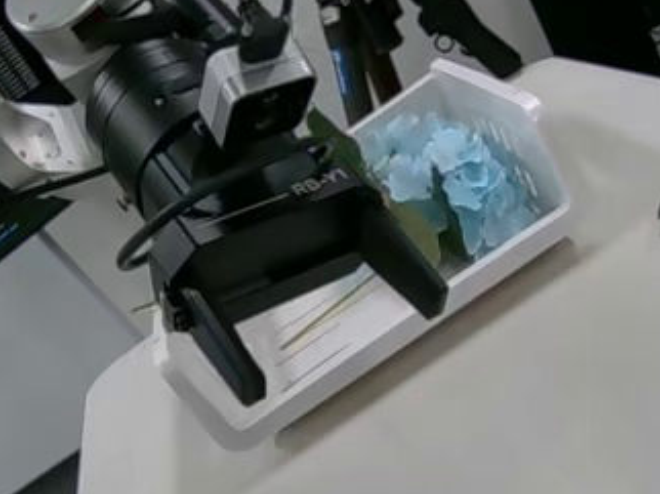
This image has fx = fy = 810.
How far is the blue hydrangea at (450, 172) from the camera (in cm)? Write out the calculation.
Real size: about 8.7 cm
Edge pixels: (422, 213), (478, 135)
Size in the image = sqrt((478 - 422)^2 + (213 - 135)^2) = 96 px
Depth = focal length * real size / size in the image = 810 * 8.7 / 96 = 73.4 cm
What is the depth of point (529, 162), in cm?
67.7
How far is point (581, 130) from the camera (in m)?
0.822
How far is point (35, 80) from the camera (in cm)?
194.0
